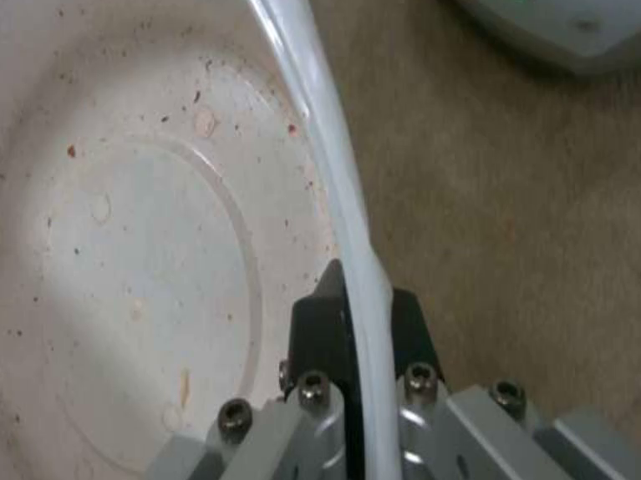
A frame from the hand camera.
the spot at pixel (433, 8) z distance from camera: 27in
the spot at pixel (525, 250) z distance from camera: 26in
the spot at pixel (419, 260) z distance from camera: 28in
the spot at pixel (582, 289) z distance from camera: 25in
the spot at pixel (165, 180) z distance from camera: 7in
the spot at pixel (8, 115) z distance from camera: 7in
